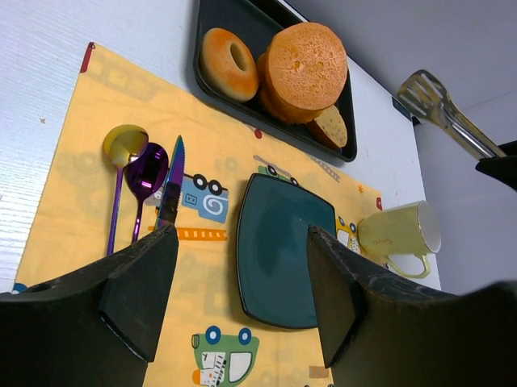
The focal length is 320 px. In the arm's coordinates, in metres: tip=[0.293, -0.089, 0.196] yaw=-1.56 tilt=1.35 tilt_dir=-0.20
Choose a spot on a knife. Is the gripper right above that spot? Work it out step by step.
Knife: at (167, 213)
Where the gripper would land: (107, 273)
Offset right in the image ≈ 0.049 m
Offset up in the image ≈ 0.064 m
Image right, in the arm's axes = (cos(yaw), sin(yaw)) = (cos(-1.56), sin(-1.56)) = (0.011, -1.000)
Image up, in the arm's axes = (-sin(yaw), cos(yaw)) = (1.000, 0.011)
Move = offset right · image right + offset up · image up = 0.049 · (0.011, -1.000) + 0.064 · (1.000, 0.011) = (0.065, -0.048) m
Goal = tip + move = (0.293, -0.089) + (0.065, -0.048) = (0.358, -0.137) m
Distance to move = √(0.065² + (-0.048)²) = 0.081 m
Lined up (within 0.02 m)? 0.081 ≥ 0.02, so no
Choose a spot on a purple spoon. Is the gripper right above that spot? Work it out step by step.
Purple spoon: at (146, 173)
Where the gripper would land: (107, 273)
Offset right in the image ≈ 0.013 m
Offset up in the image ≈ 0.091 m
Image right, in the arm's axes = (cos(yaw), sin(yaw)) = (cos(-1.56), sin(-1.56)) = (0.011, -1.000)
Image up, in the arm's axes = (-sin(yaw), cos(yaw)) = (1.000, 0.011)
Move = offset right · image right + offset up · image up = 0.013 · (0.011, -1.000) + 0.091 · (1.000, 0.011) = (0.091, -0.012) m
Goal = tip + move = (0.293, -0.089) + (0.091, -0.012) = (0.384, -0.101) m
Distance to move = √(0.091² + (-0.012)²) = 0.092 m
Lined up (within 0.02 m)? 0.092 ≥ 0.02, so no
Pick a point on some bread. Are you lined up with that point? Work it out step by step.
Bread: at (229, 68)
Where the gripper would land: (107, 273)
Offset right in the image ≈ 0.086 m
Offset up in the image ≈ 0.248 m
Image right, in the arm's axes = (cos(yaw), sin(yaw)) = (cos(-1.56), sin(-1.56)) = (0.011, -1.000)
Image up, in the arm's axes = (-sin(yaw), cos(yaw)) = (1.000, 0.011)
Move = offset right · image right + offset up · image up = 0.086 · (0.011, -1.000) + 0.248 · (1.000, 0.011) = (0.249, -0.083) m
Goal = tip + move = (0.293, -0.089) + (0.249, -0.083) = (0.542, -0.172) m
Distance to move = √(0.249² + (-0.083)²) = 0.262 m
Lined up (within 0.02 m)? 0.262 ≥ 0.02, so no
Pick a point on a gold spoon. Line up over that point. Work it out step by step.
Gold spoon: at (124, 145)
Where the gripper would land: (107, 273)
Offset right in the image ≈ -0.011 m, ignoring height (the point only appears right of the landing spot because of the viewpoint)
Offset up in the image ≈ 0.113 m
Image right, in the arm's axes = (cos(yaw), sin(yaw)) = (cos(-1.56), sin(-1.56)) = (0.011, -1.000)
Image up, in the arm's axes = (-sin(yaw), cos(yaw)) = (1.000, 0.011)
Move = offset right · image right + offset up · image up = -0.011 · (0.011, -1.000) + 0.113 · (1.000, 0.011) = (0.113, 0.012) m
Goal = tip + move = (0.293, -0.089) + (0.113, 0.012) = (0.406, -0.077) m
Distance to move = √(0.113² + 0.012²) = 0.114 m
Lined up already (within 0.02 m)? 0.114 ≥ 0.02, so no
